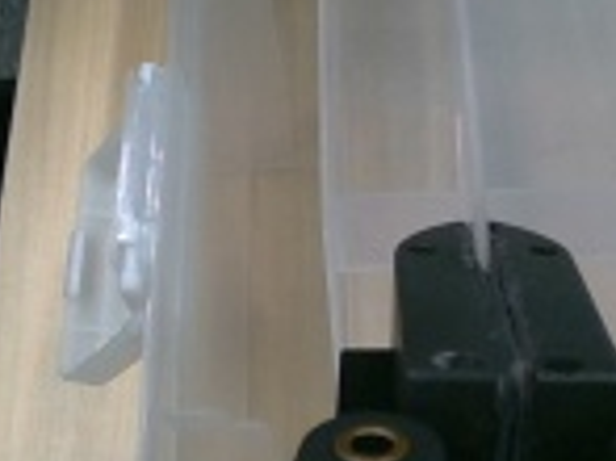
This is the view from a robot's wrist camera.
Estimate depth: the spot at <161, 52>. Measure in m. Answer: 0.359
How much is the distance from the spot at <299, 400> to the spot at <44, 106>, in m? Answer: 0.155
Need the farther of the spot at <299, 400> and the spot at <525, 291> from the camera. Answer: spot at <299, 400>
So how far away from us is the spot at <178, 274> in this picture, in m? Answer: 0.210
Find the depth of the spot at <44, 106>. Measure in m. Answer: 0.351
depth of the spot at <513, 349>
Measure in m. Answer: 0.085
